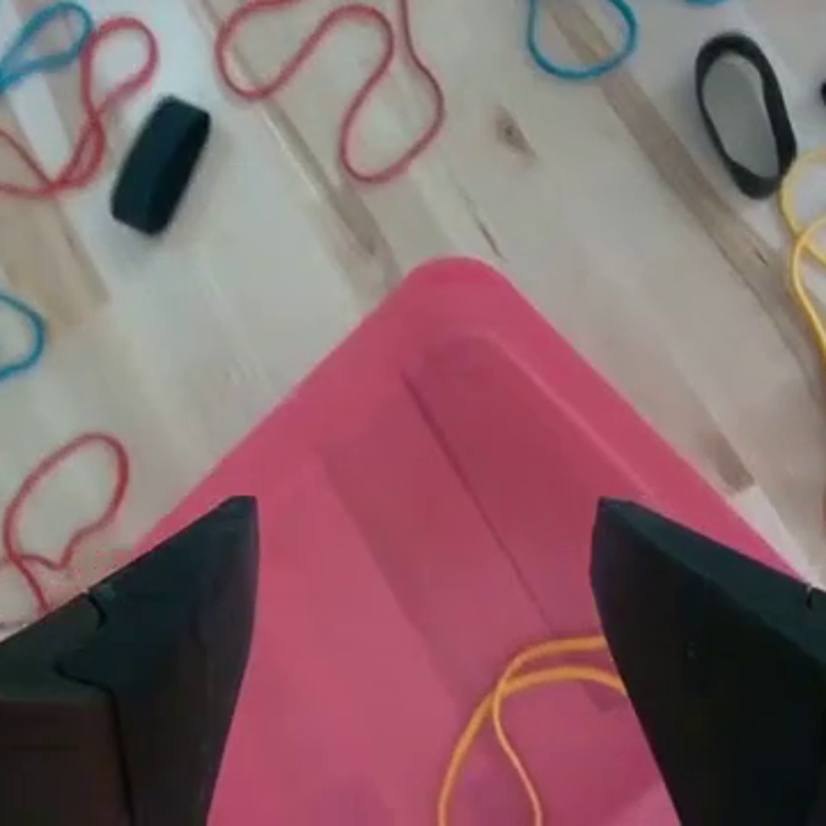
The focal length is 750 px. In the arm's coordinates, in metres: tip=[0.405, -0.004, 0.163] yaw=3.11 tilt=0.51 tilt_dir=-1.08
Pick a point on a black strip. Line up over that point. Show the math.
Black strip: at (730, 44)
Going straight down, the gripper lands at: (523, 497)
Offset right in the picture ≈ 0.075 m
Offset up in the picture ≈ 0.157 m
Picture right, in the arm's axes = (cos(yaw), sin(yaw)) = (cos(3.11), sin(3.11)) = (-1.000, 0.032)
Picture up, in the arm's axes = (-sin(yaw), cos(yaw)) = (-0.032, -1.000)
Move = offset right × picture right + offset up × picture up = 0.075 × (-1.000, 0.032) + 0.157 × (-0.032, -1.000) = (-0.080, -0.155) m
New position = tip + move = (0.405, -0.004) + (-0.080, -0.155) = (0.325, -0.159) m
Length of the move = √((-0.080)² + (-0.155)²) = 0.174 m
Lined up before moving (within 0.02 m)? 0.174 ≥ 0.02, so no
